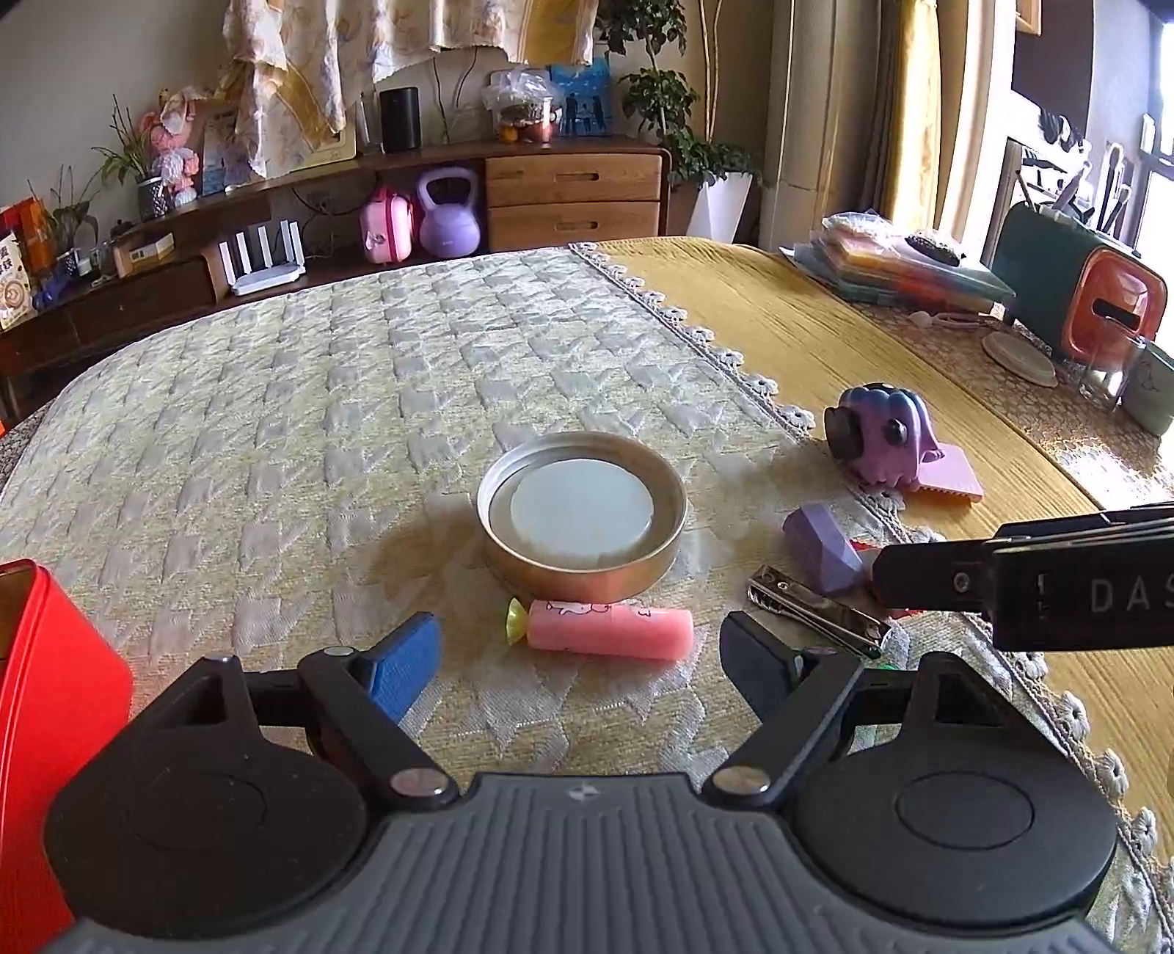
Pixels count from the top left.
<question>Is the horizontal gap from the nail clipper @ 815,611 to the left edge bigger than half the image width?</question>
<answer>yes</answer>
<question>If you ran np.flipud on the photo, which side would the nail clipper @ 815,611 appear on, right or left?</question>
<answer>right</answer>
